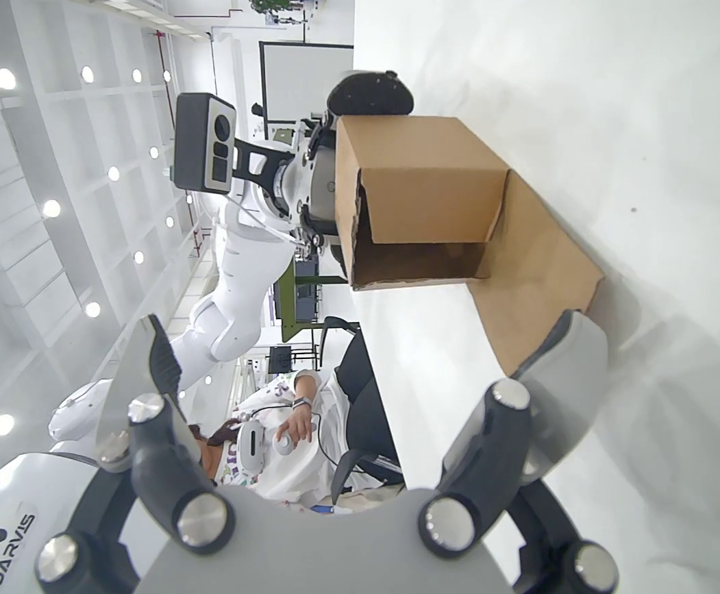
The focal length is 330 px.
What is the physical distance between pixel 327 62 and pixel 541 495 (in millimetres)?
1646

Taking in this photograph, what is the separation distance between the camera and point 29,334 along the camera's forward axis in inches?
149.07

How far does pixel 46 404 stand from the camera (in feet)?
12.552

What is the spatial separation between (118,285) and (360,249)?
6105 millimetres

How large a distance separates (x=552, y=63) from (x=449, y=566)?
0.173 metres

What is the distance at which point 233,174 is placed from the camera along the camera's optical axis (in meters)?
0.273

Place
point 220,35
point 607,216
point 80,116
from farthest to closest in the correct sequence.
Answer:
point 220,35, point 80,116, point 607,216

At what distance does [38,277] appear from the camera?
12.648ft

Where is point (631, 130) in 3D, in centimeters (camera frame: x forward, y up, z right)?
(10.0, 5.3, 8.7)

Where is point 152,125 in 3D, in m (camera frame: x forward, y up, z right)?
(5.431, 3.051, -3.664)

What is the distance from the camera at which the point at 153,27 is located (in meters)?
4.952

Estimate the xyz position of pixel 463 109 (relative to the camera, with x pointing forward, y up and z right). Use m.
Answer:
(0.205, 0.121, 0.067)

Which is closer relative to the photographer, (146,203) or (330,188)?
(330,188)

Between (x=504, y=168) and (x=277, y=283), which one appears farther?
(x=277, y=283)

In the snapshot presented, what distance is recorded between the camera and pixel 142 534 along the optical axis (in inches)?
14.23

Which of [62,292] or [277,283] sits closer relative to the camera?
[277,283]

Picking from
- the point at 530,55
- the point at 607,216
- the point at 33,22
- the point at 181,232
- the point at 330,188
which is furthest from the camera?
the point at 181,232

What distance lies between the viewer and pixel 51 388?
153.93 inches

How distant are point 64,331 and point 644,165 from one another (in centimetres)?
570.8

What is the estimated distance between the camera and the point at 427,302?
300mm

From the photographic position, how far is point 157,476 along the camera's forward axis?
0.062m

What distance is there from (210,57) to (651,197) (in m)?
7.281

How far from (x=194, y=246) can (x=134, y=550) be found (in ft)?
23.469
